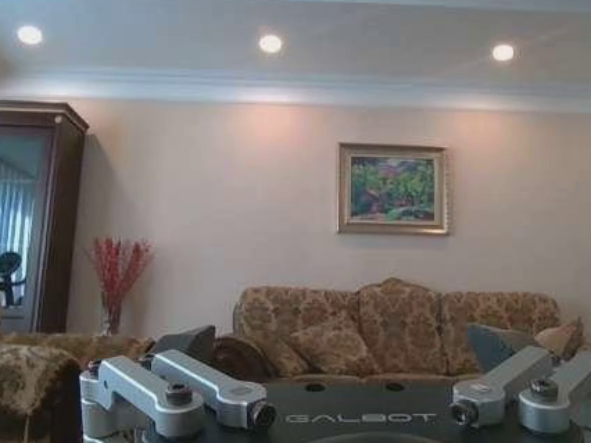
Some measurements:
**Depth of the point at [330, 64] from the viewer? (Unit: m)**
3.65 meters

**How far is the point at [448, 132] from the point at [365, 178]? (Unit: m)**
0.69 meters

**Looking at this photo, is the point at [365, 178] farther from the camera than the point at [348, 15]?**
yes

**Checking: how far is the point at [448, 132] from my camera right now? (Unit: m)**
3.78 meters

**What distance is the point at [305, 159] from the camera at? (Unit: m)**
3.72 meters

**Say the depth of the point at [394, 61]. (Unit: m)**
3.58 meters

